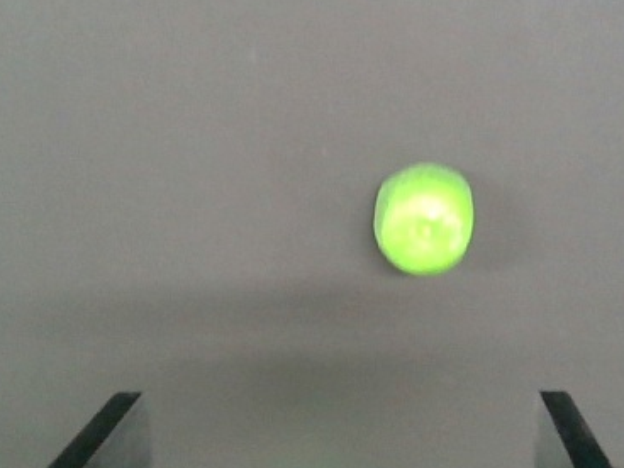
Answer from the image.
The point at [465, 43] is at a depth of 0.45 m.
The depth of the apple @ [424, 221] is 0.42 m.
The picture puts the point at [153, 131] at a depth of 0.49 m.
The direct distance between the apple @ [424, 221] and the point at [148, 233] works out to 0.22 m.
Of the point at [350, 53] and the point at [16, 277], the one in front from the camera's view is the point at [350, 53].
